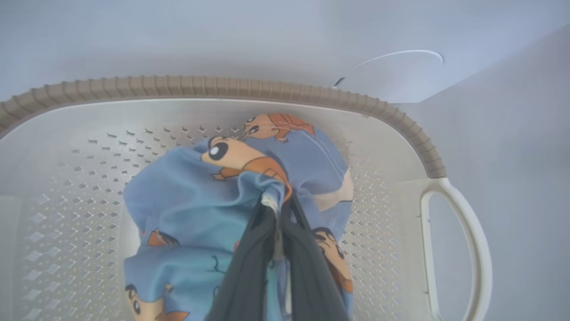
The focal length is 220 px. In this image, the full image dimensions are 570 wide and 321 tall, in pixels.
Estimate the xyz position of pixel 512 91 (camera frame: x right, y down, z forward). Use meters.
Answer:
(0.403, -0.114, 0.364)

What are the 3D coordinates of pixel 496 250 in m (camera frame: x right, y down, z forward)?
(0.311, 0.140, 0.303)

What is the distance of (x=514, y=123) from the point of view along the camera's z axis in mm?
350

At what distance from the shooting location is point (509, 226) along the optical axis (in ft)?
1.03

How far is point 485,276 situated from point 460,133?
0.28 m

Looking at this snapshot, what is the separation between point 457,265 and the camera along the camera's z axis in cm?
28.8

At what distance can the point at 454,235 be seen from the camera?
11.76 inches

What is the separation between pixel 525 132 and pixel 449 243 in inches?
9.82

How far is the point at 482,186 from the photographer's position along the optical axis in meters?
0.32

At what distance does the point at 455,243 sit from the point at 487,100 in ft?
0.80

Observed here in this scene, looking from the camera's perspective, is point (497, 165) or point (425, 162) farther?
point (497, 165)

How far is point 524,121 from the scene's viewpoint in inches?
13.96

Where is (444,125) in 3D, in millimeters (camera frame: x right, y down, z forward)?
(248, -47, 332)

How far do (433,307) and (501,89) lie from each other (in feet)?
1.33

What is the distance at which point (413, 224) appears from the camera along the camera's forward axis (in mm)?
177

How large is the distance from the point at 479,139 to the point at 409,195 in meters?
0.27

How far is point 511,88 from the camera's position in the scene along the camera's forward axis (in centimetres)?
36.5

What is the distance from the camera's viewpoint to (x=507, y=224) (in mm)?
314

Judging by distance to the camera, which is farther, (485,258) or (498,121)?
(498,121)

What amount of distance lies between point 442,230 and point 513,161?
18.2cm
